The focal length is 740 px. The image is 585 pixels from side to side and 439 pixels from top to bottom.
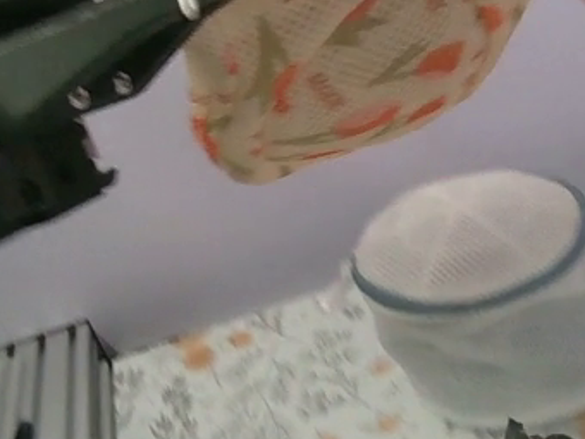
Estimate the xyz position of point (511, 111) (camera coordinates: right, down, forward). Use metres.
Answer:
(0.210, -0.104, 0.702)

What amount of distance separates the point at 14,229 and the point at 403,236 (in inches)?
13.22

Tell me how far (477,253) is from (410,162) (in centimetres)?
26.8

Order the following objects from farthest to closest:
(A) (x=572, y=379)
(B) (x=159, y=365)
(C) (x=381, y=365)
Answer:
1. (B) (x=159, y=365)
2. (C) (x=381, y=365)
3. (A) (x=572, y=379)

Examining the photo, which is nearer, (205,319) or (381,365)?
(381,365)

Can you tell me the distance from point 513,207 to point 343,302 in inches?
8.86

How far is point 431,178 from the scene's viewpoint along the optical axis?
719mm

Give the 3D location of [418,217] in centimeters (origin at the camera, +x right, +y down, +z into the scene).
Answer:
(8.6, -0.1, 49.8)

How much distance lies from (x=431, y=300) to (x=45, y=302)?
1.331ft

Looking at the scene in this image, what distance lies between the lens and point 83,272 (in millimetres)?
690

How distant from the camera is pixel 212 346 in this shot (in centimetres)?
65.1

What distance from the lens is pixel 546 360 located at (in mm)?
460

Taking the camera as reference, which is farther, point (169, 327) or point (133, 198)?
point (169, 327)

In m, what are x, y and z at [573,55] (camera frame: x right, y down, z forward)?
(0.265, -0.153, 0.687)

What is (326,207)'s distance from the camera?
2.332 feet

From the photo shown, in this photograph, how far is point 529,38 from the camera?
66.9 cm

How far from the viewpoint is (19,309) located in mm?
695

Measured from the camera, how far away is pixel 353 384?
1.882ft

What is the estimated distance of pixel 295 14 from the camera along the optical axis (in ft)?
0.620

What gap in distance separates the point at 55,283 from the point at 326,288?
26.1cm

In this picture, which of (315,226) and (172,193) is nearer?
(172,193)

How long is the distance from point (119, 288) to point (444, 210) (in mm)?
351

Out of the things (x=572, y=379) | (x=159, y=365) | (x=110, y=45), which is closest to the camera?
(x=110, y=45)
